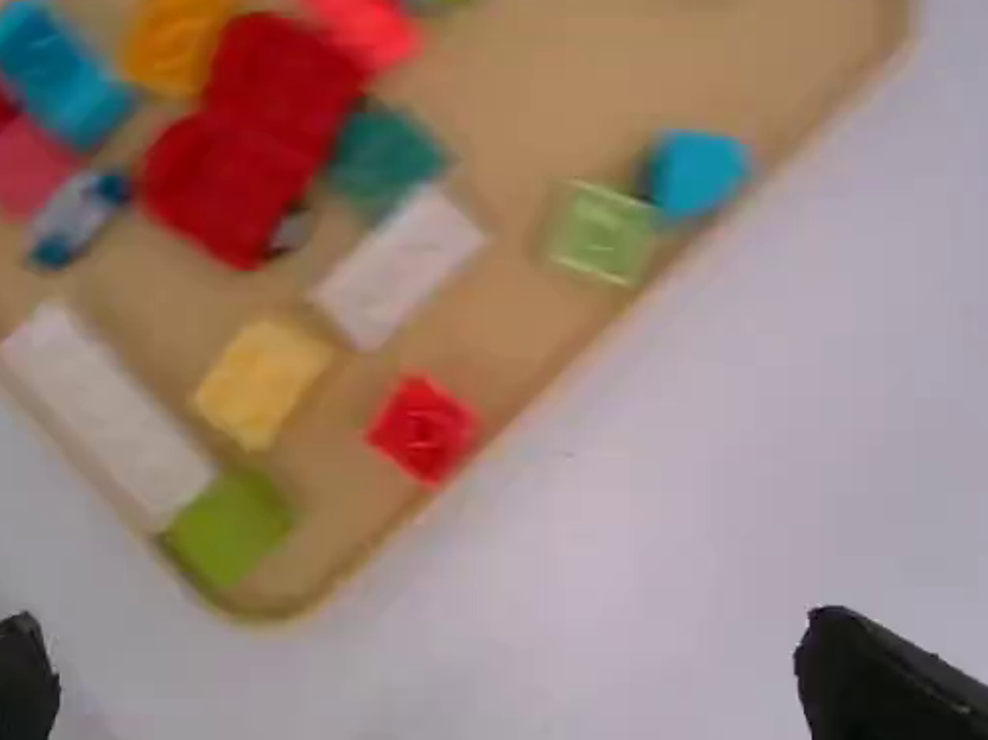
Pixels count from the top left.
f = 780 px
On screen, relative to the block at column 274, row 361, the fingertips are lower.
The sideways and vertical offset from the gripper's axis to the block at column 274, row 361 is 5.7 cm to the left and 5.1 cm down.
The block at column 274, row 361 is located 20.8 cm from the end effector's fingertips.
